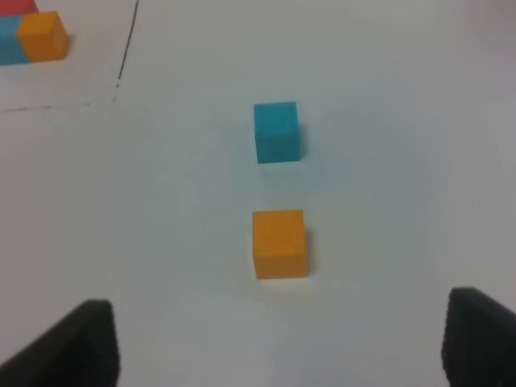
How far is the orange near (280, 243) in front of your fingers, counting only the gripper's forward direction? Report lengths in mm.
Around 224mm
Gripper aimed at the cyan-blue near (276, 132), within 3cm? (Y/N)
N
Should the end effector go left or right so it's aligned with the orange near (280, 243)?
Right
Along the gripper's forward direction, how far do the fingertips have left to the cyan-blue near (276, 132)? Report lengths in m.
Around 0.32m
